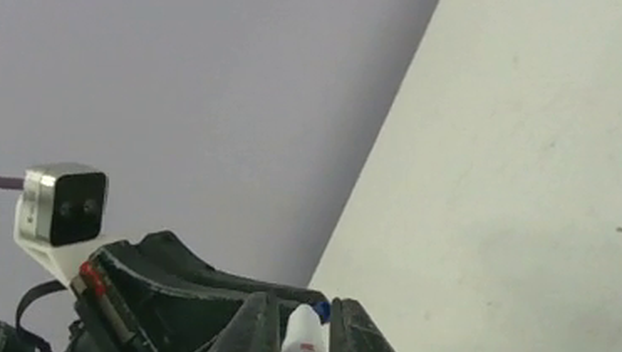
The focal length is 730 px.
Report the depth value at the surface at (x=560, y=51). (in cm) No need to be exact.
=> 67cm
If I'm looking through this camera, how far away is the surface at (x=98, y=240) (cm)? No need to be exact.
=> 43cm
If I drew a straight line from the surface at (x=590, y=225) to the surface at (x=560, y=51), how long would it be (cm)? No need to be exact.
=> 20cm
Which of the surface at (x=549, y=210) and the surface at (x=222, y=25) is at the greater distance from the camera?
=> the surface at (x=222, y=25)
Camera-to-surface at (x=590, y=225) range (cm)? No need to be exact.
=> 54cm
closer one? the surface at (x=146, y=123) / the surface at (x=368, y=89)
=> the surface at (x=146, y=123)
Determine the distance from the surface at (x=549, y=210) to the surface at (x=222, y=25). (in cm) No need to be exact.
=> 44cm
